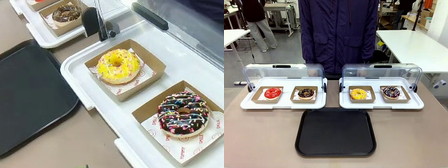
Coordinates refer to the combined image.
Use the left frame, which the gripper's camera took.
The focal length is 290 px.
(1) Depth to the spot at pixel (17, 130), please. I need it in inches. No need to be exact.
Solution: Around 24 inches.
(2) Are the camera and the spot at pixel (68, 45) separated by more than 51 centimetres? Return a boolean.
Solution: true
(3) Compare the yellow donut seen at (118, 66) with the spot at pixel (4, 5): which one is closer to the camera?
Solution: The yellow donut seen at (118, 66), I think.
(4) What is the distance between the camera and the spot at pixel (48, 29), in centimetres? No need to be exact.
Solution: It's about 85 centimetres away.
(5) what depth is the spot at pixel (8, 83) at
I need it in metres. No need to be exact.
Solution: I'd estimate 0.73 metres.
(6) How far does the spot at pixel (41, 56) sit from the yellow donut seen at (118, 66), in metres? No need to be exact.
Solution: About 0.25 metres, straight-line.
